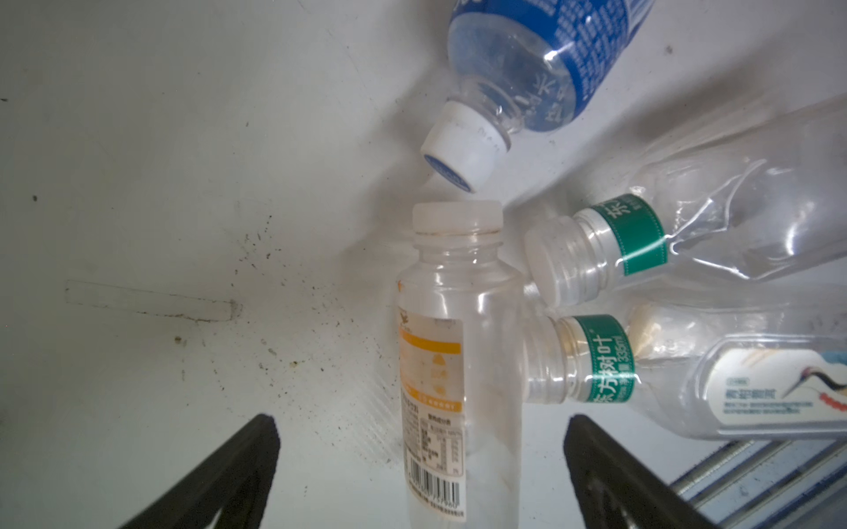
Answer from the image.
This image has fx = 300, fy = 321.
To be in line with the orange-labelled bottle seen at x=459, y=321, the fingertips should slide 0.6 inches right.
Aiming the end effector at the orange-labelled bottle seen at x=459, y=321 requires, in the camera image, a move up.
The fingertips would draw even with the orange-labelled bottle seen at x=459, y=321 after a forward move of 1.1 inches.
